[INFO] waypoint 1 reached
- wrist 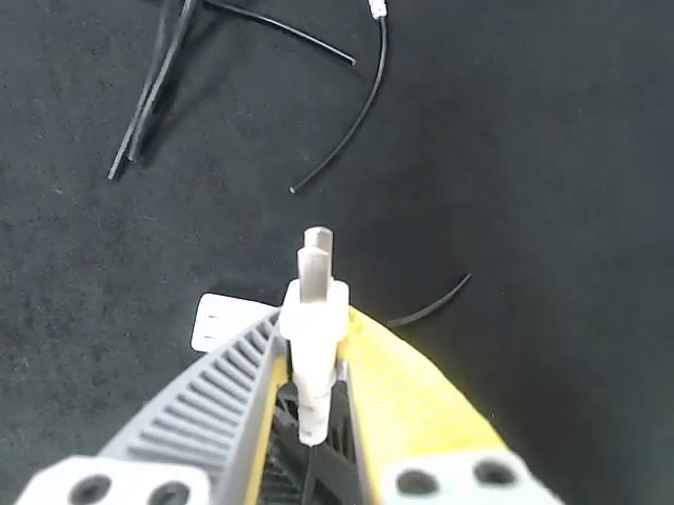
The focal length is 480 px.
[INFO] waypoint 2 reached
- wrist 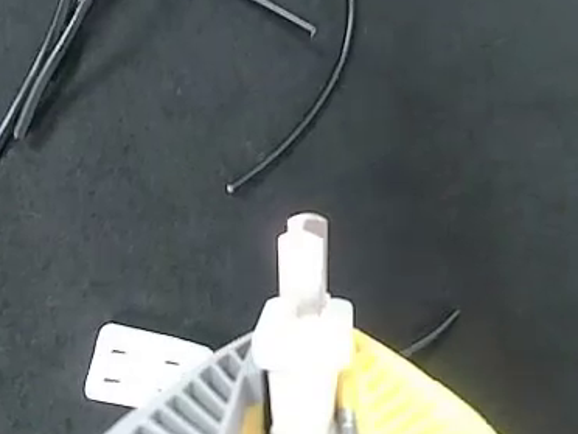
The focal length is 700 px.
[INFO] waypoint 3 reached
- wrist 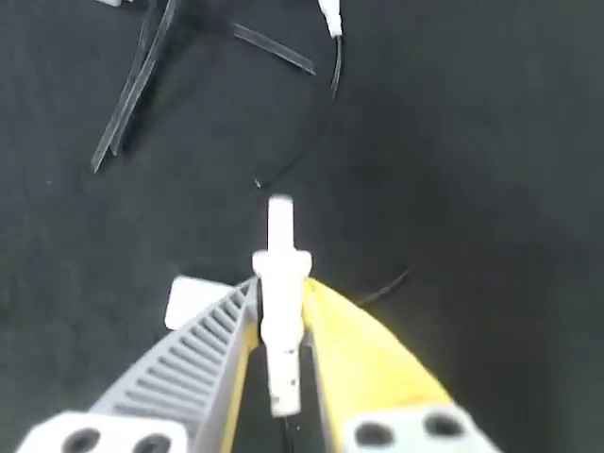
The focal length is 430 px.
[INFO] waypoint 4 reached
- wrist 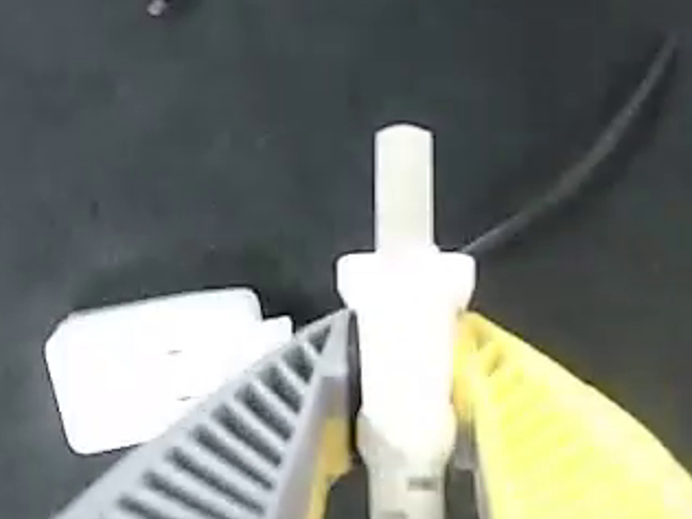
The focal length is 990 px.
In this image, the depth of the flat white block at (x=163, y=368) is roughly 25 cm.
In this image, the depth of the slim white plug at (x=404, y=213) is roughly 13 cm.
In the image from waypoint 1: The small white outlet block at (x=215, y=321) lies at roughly 27 cm from the camera.
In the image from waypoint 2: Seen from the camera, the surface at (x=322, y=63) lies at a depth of 34 cm.
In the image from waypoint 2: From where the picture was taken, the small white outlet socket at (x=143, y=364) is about 29 cm away.
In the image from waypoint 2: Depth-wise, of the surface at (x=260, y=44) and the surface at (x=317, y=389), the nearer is the surface at (x=317, y=389).
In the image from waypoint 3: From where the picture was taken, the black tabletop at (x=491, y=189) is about 30 cm away.
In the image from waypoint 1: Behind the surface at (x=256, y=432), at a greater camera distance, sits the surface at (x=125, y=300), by 19 cm.
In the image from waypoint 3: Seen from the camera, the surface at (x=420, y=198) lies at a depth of 30 cm.
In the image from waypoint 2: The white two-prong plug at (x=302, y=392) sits 12 cm from the camera.
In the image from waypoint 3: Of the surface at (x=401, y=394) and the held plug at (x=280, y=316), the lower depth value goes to the surface at (x=401, y=394).
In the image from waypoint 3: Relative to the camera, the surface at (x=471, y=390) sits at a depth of 31 cm.
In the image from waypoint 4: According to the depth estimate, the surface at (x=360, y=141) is 26 cm from the camera.
